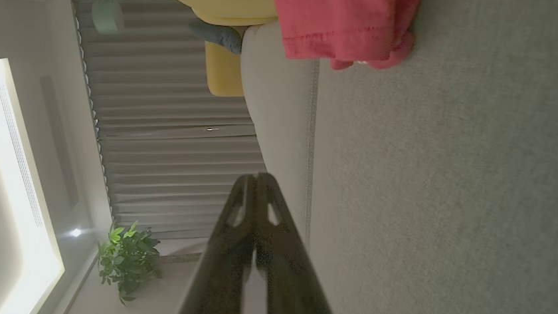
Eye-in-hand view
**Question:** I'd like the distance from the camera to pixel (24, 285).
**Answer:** Around 3.08 meters.

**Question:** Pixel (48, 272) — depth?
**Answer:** Around 3.41 meters.

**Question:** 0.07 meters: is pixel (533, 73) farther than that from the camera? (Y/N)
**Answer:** Y.

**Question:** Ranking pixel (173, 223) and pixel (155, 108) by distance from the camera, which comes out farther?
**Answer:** Pixel (173, 223).

